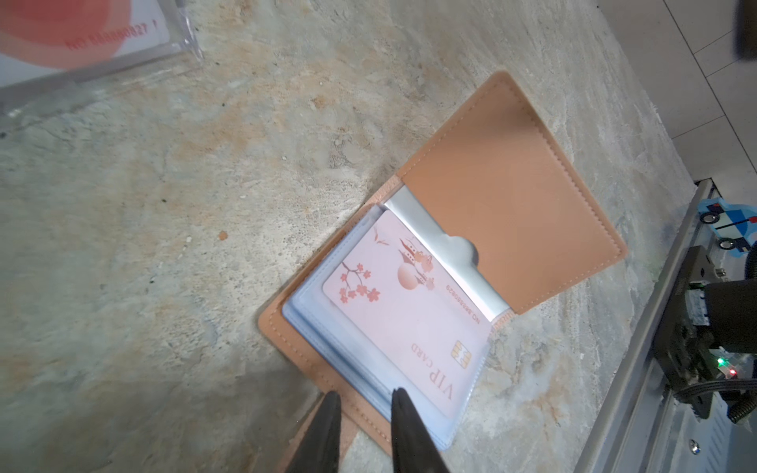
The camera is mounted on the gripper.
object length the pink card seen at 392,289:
0.083 metres
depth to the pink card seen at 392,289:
0.120 metres
